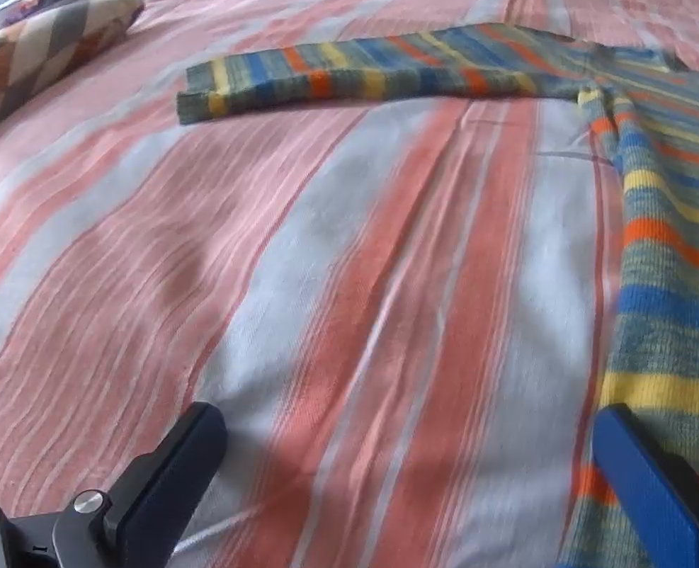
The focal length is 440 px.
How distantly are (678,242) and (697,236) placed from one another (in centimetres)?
1.9

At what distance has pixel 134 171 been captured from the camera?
0.20m

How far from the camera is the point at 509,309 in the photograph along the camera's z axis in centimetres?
12.9

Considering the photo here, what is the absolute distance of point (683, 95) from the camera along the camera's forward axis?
24.3 cm

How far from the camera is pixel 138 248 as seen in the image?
16.2cm

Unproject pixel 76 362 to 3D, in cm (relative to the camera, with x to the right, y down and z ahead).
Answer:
(-9.6, 2.7, 12.9)

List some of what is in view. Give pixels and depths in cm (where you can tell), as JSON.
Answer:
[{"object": "patterned pillow", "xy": [29, 54]}, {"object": "bed", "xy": [341, 253], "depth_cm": 15.1}]

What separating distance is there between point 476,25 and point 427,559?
392 mm

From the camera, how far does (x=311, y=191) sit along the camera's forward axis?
174 mm

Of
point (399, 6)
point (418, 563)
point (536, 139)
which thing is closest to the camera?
point (418, 563)

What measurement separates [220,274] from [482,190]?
10.6 centimetres

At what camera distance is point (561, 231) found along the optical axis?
14.8 cm

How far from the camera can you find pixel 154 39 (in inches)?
15.94

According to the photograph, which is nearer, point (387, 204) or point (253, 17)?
point (387, 204)

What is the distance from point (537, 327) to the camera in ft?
0.40

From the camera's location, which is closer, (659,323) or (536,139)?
(659,323)

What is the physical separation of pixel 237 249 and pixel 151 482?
0.10 meters

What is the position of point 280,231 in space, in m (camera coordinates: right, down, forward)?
(-0.026, -0.019, 0.161)
